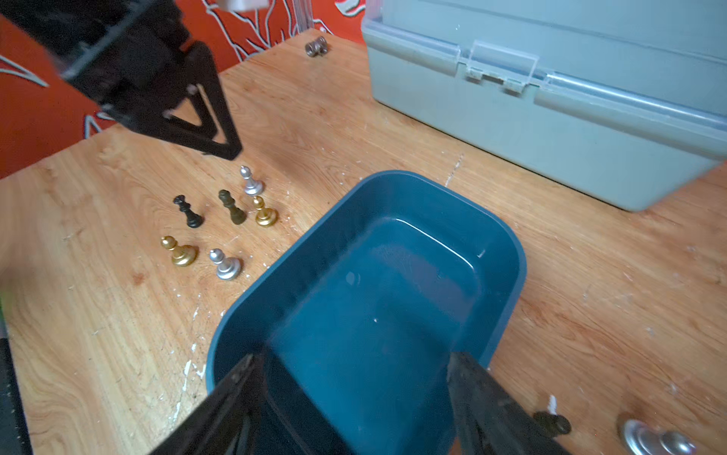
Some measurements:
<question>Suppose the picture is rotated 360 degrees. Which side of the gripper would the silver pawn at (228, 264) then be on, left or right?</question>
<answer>Left</answer>
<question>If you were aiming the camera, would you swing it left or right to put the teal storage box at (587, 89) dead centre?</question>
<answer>Right</answer>
